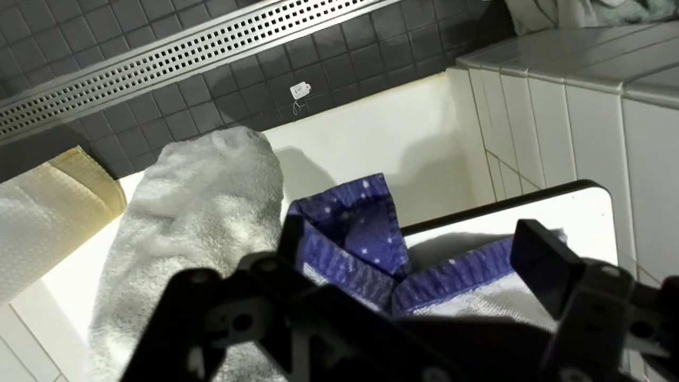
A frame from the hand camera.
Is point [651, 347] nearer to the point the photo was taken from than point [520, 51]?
yes
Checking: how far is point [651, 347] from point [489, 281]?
11.3 centimetres
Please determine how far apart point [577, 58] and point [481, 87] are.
20.1 centimetres
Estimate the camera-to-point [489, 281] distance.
22.7 centimetres
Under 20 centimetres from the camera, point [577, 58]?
no
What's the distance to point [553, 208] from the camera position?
23.6 centimetres
